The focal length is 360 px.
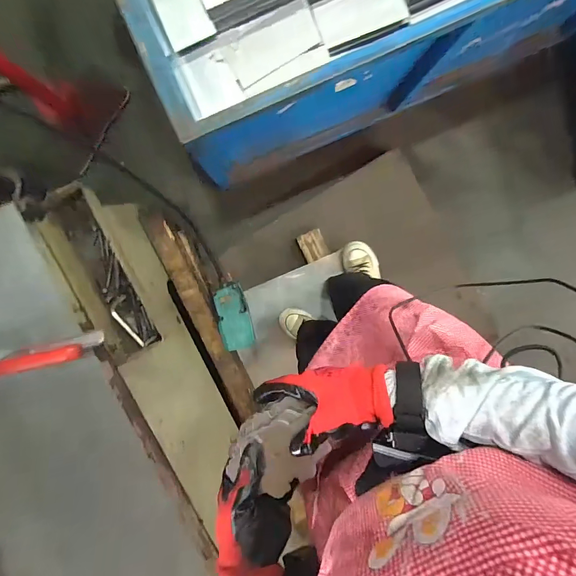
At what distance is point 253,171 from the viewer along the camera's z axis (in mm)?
1392

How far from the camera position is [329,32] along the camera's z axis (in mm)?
1010

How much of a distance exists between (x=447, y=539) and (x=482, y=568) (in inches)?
0.89

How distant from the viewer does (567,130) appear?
1464 millimetres

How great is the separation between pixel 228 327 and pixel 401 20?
3.440ft

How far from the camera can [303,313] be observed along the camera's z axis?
119.5 centimetres

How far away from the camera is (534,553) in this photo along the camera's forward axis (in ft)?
0.524

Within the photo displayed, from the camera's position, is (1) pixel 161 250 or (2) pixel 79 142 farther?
(2) pixel 79 142

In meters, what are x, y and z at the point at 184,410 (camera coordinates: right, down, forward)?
(-0.242, 0.287, 0.833)

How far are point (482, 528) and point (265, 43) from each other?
3.824ft

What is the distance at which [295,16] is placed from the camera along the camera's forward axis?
100.2 cm

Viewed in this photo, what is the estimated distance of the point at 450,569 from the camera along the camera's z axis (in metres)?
0.173

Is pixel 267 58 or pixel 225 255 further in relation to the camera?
pixel 225 255

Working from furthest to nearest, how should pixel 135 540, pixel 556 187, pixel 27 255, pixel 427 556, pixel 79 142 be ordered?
pixel 556 187 > pixel 79 142 > pixel 135 540 > pixel 27 255 > pixel 427 556

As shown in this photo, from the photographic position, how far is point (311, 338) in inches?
47.29

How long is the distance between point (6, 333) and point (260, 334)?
2.870 feet

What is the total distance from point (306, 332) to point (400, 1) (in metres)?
1.022

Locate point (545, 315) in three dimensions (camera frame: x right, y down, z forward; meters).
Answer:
(0.845, 0.090, 1.168)

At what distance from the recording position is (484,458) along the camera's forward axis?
0.286 m

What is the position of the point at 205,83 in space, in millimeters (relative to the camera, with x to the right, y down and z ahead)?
(-233, -578, 1005)

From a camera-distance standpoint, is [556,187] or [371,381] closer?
[371,381]

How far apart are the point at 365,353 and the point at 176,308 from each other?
0.640m

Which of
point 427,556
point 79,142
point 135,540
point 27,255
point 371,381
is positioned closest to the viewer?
point 427,556
